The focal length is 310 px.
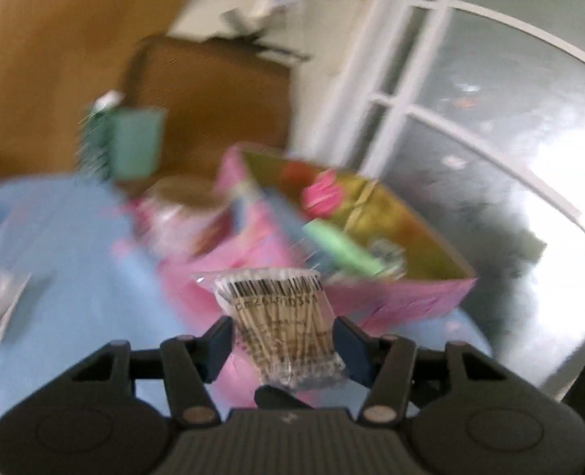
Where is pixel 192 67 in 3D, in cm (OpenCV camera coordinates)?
(-16.0, -27.7, 42.1)

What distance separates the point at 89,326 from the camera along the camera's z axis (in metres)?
0.186

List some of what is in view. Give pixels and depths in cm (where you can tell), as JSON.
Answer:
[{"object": "round tub", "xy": [186, 216], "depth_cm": 27.2}, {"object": "green carton", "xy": [125, 143], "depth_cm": 37.3}, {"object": "pink gift bag", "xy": [400, 298], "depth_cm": 28.2}, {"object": "window", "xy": [506, 155]}, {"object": "blue cartoon tablecloth", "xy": [76, 281], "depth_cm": 21.3}]

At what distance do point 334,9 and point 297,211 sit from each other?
0.465 m

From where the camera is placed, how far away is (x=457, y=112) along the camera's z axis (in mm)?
476

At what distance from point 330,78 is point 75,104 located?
1.768ft

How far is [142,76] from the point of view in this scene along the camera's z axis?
1.248ft

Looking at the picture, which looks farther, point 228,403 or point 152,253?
point 152,253

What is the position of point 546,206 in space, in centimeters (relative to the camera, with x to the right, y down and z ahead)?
(42.6, -5.8, 37.9)

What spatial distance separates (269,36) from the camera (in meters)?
0.487

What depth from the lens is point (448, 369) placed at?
0.244 ft

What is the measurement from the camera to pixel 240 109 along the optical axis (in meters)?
0.522

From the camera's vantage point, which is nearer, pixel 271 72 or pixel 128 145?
pixel 128 145

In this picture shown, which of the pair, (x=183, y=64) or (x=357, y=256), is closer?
(x=357, y=256)

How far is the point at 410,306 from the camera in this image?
30.5 cm

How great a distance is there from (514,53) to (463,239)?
14.83 inches

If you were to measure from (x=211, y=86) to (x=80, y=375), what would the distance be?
1.643 feet

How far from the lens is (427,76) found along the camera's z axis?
50.8 cm
